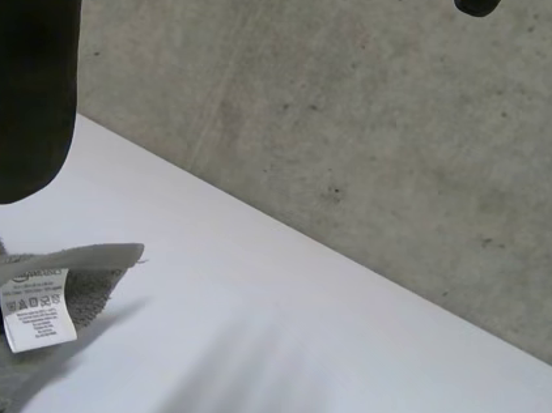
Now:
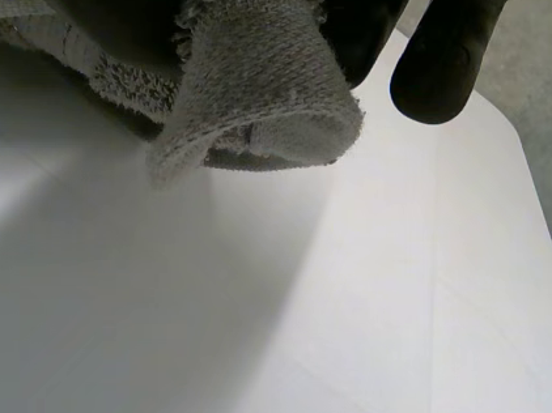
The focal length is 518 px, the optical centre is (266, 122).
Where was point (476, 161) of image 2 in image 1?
out of view
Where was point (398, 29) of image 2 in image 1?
[484, 330]
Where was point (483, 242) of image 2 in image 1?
out of view
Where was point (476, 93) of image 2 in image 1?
out of view
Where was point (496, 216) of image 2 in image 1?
out of view
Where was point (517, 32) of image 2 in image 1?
out of view
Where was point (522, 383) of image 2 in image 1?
out of view
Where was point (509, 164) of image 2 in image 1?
out of view
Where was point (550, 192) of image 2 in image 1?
out of view
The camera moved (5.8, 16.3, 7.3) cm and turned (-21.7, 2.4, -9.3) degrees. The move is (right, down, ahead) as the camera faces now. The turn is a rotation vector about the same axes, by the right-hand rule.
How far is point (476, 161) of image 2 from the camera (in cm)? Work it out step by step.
Same point in image 1: out of view, so can't triangulate
Depth ≈ 45.7 cm
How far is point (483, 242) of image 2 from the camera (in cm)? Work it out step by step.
Same point in image 1: out of view, so can't triangulate
Depth ≈ 34.5 cm
